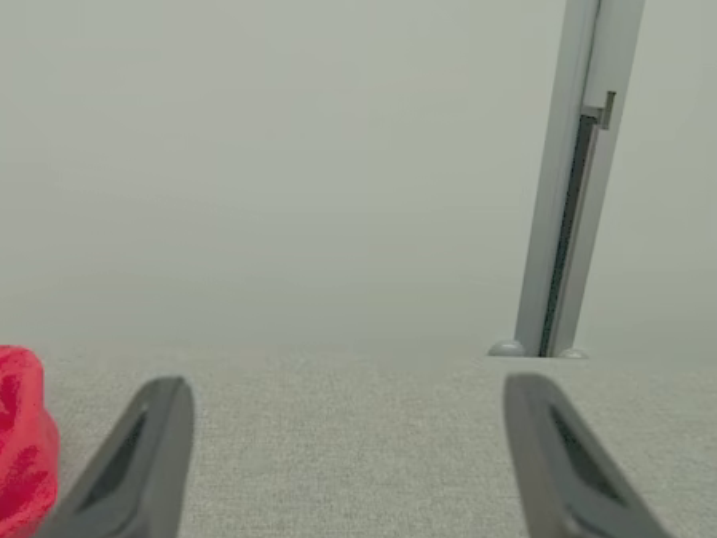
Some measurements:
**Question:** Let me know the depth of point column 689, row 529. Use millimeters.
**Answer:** Looks like 318 mm.

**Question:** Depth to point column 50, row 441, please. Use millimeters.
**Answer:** Maybe 309 mm.

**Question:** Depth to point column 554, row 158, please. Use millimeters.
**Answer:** Somewhere near 768 mm.

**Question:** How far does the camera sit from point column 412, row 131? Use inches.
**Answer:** 29.7 in.

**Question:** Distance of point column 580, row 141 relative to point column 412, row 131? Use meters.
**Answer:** I'd say 0.165 m.

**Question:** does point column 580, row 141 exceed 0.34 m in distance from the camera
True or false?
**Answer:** True

